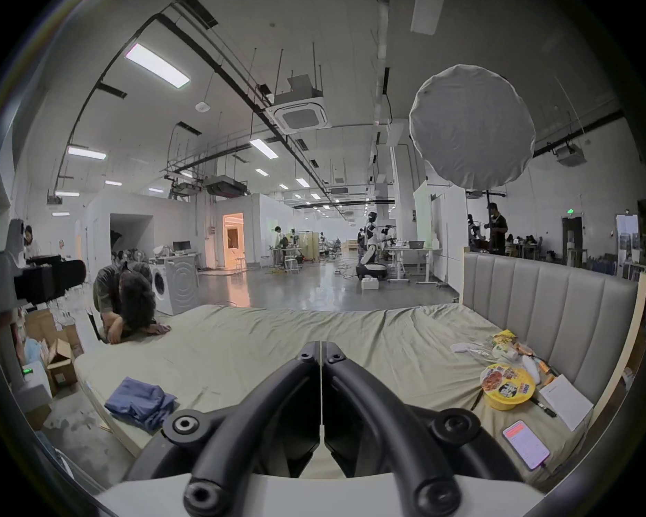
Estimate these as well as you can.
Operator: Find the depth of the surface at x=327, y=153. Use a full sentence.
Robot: From where the picture was taken, the surface at x=327, y=153 is about 7.36 m away.
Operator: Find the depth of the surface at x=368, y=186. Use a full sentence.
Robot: In camera coordinates, the surface at x=368, y=186 has a depth of 7.50 m.
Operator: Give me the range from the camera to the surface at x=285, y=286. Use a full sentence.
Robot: The surface at x=285, y=286 has a depth from the camera of 4.28 m.
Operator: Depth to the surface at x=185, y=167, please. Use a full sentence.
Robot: Relative to the camera, the surface at x=185, y=167 sits at a depth of 5.02 m.
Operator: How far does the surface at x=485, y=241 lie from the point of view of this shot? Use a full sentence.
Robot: Relative to the camera, the surface at x=485, y=241 sits at a depth of 2.89 m.
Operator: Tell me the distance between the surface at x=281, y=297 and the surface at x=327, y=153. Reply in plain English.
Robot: Straight-line distance, the surface at x=281, y=297 to the surface at x=327, y=153: 6.40 m.
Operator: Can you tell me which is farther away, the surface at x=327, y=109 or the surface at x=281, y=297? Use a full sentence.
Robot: Between the surface at x=327, y=109 and the surface at x=281, y=297, the object deeper in the scene is the surface at x=327, y=109.
